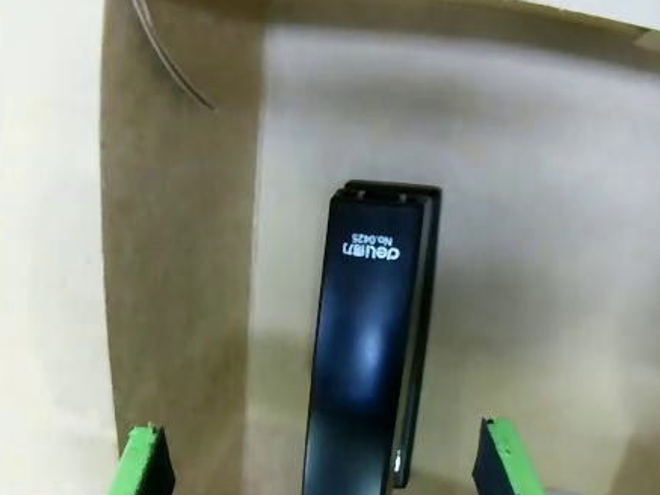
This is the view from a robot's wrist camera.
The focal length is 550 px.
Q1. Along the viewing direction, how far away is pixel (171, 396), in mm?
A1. about 163mm

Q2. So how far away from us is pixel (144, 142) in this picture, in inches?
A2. about 5in

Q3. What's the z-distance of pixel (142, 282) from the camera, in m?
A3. about 0.14m

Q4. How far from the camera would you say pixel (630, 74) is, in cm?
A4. about 16cm

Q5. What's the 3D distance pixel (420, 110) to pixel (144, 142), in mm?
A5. about 91mm

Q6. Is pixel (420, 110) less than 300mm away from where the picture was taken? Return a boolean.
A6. true

